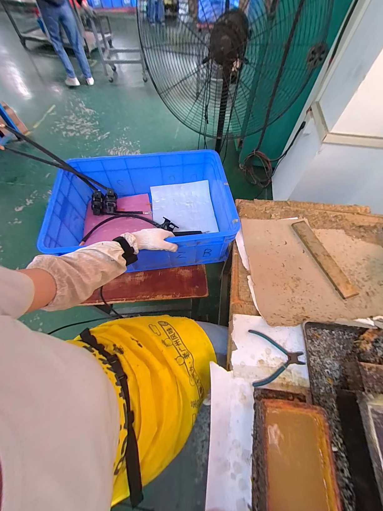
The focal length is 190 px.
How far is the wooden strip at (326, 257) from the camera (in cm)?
66.7
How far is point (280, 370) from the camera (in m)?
0.49
